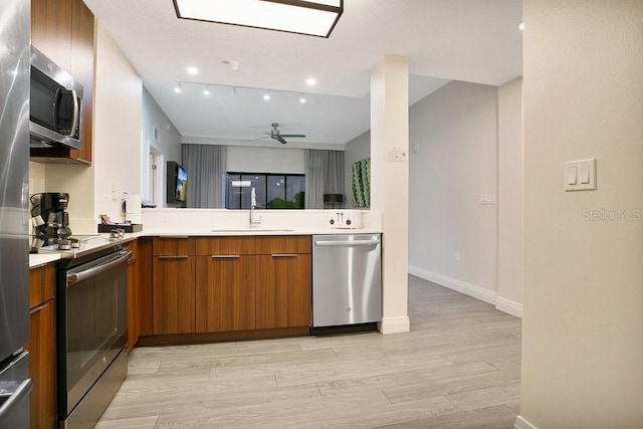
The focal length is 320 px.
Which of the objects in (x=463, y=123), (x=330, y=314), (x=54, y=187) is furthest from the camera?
(x=463, y=123)

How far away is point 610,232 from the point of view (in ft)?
3.72

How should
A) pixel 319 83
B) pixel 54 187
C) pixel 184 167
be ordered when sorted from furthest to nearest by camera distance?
1. pixel 184 167
2. pixel 319 83
3. pixel 54 187

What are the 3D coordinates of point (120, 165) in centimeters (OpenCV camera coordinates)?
(-177, -43, 278)

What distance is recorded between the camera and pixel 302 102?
5.40m

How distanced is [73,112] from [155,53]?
1.44 metres

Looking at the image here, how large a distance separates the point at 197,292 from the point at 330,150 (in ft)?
22.8

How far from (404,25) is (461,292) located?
3.34 m

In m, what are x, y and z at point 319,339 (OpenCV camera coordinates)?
(-0.01, 1.09, 2.76)

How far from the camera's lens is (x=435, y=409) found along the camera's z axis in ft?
5.74

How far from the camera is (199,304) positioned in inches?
102

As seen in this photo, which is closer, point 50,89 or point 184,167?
point 50,89

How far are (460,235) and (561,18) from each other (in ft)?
10.9

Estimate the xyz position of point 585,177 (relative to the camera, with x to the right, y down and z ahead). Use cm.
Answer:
(101, -14, 121)

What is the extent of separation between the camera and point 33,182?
2.07 metres

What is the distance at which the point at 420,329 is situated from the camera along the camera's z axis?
117 inches

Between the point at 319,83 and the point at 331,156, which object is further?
the point at 331,156

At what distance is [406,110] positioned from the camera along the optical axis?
3.00 m

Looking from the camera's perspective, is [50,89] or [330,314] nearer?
[50,89]

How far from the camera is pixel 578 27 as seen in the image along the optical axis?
1246 millimetres

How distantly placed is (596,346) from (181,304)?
2.59 metres

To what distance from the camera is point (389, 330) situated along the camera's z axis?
114 inches

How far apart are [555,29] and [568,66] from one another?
192 mm
